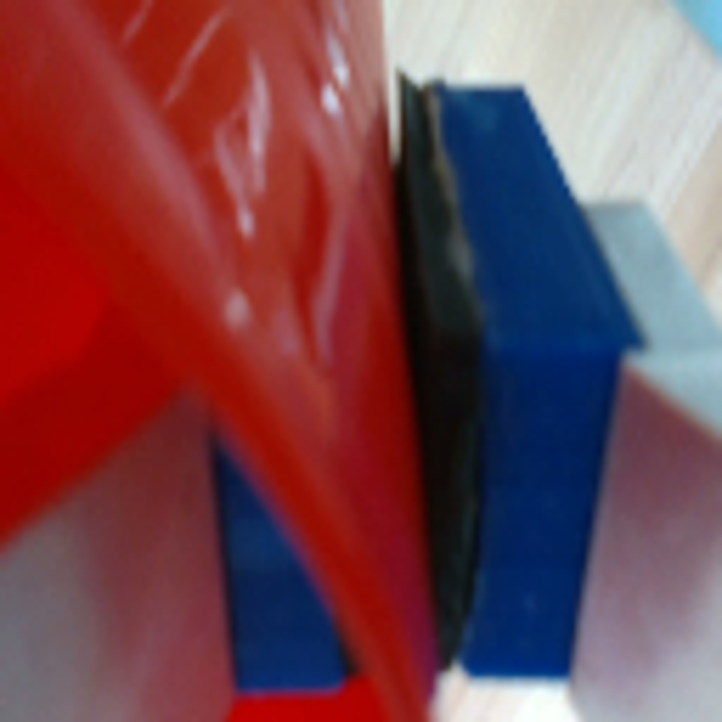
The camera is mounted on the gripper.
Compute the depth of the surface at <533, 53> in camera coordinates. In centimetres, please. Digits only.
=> 27.4
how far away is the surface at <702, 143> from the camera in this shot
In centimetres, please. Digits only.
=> 28.7
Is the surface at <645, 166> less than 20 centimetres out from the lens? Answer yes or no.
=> no
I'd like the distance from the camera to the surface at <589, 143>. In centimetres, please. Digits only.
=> 28.7
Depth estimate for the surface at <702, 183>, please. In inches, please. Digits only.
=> 11.6
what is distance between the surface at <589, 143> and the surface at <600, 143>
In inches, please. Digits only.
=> 0.2
